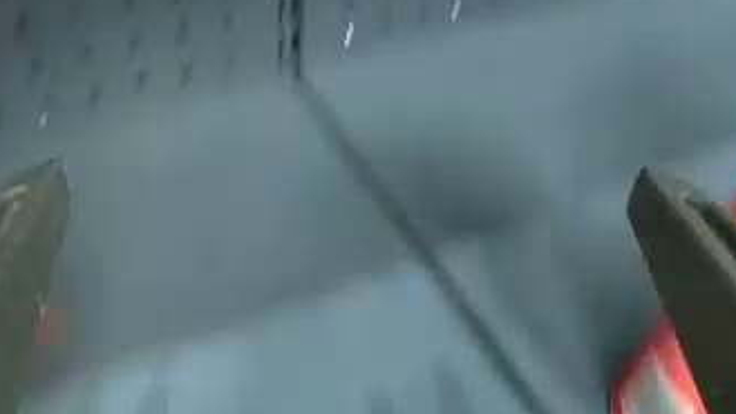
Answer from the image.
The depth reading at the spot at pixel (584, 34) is 0.47 m.
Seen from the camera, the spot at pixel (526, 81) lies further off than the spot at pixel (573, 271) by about 0.10 m.
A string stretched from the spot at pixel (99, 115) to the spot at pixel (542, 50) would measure 0.26 m.
